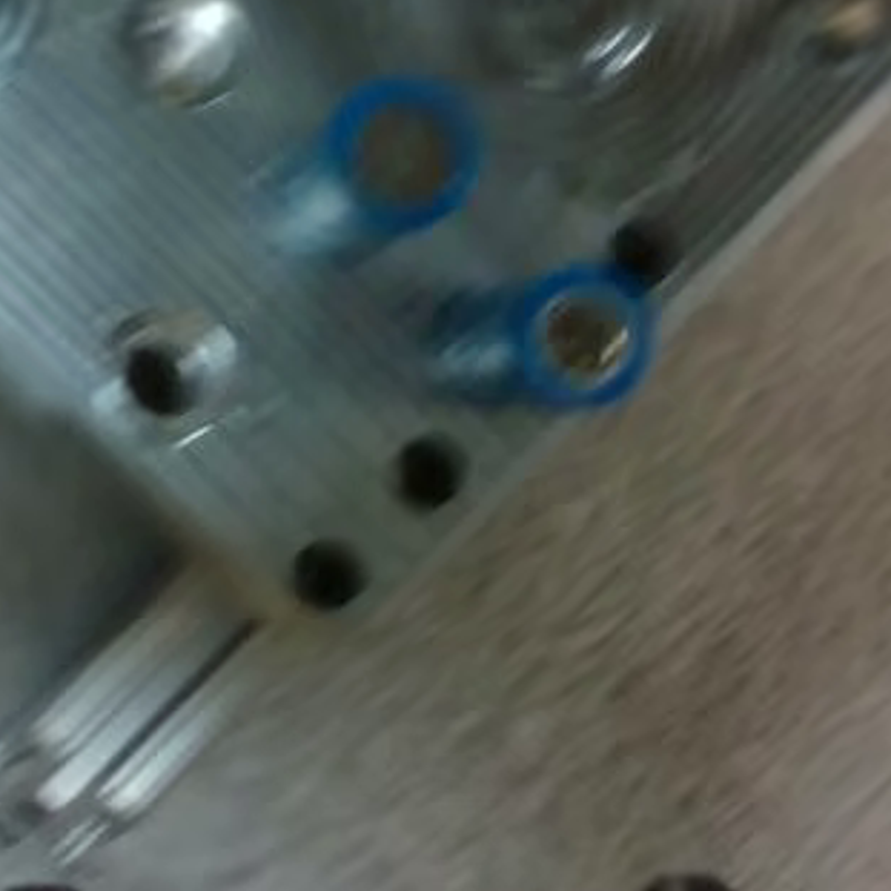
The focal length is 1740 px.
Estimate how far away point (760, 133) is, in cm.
25.9
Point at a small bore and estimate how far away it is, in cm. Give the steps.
Position in the image: (328, 568)
Edges: (293, 574), (365, 574)
Span in pixels = 365 - 293 = 72 px
Real span: about 1.1 cm
Distance = focal length * real span / span in pixels = 1740 * 1.1 / 72 = 26.6 cm
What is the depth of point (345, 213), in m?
0.215
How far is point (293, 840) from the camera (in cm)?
31.7
